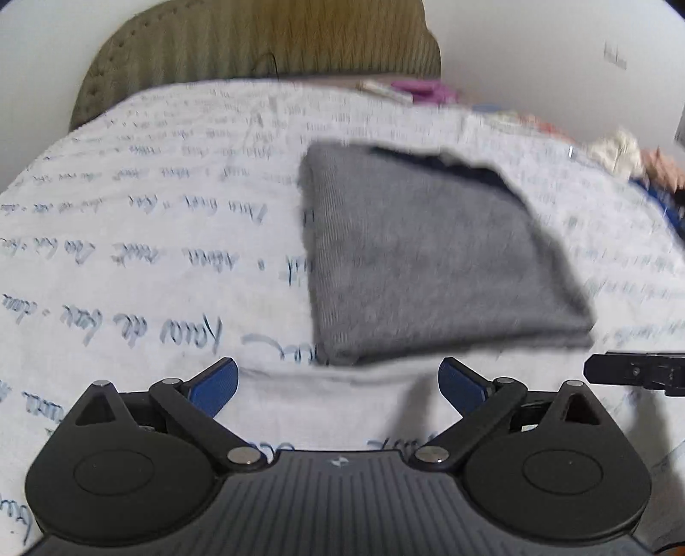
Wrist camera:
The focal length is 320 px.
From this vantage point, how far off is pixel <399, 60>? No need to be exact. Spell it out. One hundred thirty-eight centimetres
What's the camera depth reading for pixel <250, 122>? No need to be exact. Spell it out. Forty-two centimetres
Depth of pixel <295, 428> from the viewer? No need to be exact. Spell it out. Fifteen centimetres
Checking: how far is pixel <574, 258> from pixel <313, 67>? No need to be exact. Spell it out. One hundred nineteen centimetres
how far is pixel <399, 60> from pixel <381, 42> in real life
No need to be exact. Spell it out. Twenty-one centimetres
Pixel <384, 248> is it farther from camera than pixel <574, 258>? No
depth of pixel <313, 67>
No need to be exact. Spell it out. One hundred five centimetres
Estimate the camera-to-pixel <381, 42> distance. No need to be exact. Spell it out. One hundred twenty-one centimetres
